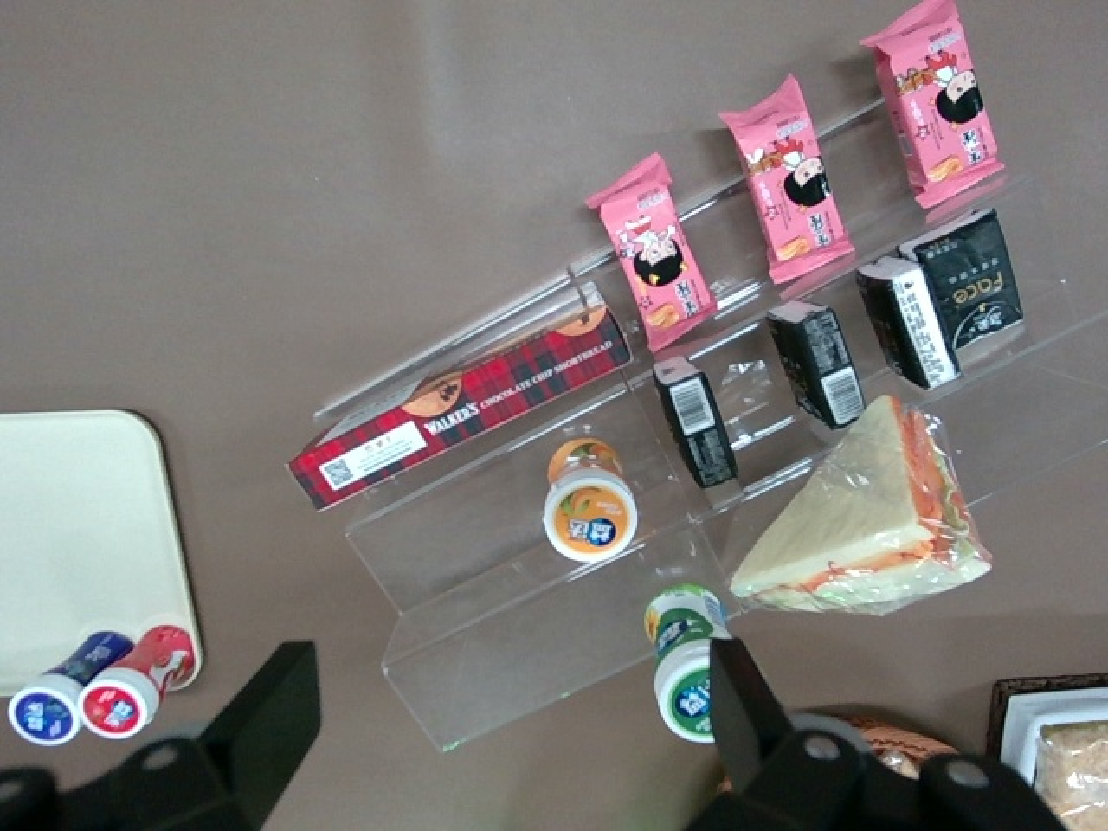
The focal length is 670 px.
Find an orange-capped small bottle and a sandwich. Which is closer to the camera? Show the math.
Orange-capped small bottle: pixel (589, 506), depth: about 38.9 cm
Sandwich: pixel (864, 521), depth: about 33.1 cm
Compare the depths: 33.1 < 38.9
Closer: sandwich
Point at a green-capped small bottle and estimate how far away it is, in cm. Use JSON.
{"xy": [688, 684], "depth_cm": 35.0}
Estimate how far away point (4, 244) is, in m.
0.521
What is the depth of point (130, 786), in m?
0.090
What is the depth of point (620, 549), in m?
0.399
